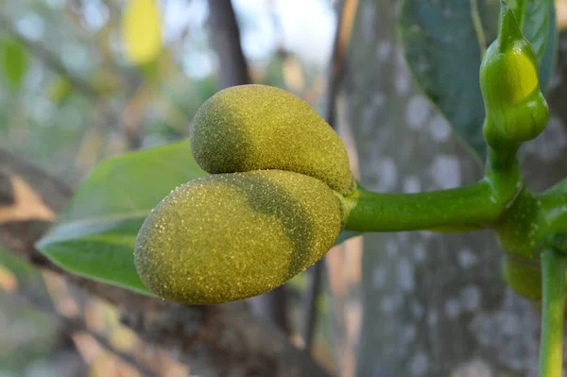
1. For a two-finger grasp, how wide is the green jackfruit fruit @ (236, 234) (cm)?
2.6 cm.
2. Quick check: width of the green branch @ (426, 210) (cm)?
0.8 cm.
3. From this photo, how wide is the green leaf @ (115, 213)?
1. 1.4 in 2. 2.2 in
2
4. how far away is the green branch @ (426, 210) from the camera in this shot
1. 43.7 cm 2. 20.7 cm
2
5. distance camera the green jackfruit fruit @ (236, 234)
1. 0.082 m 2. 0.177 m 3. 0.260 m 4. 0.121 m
2
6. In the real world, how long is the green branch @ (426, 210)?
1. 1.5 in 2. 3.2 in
1
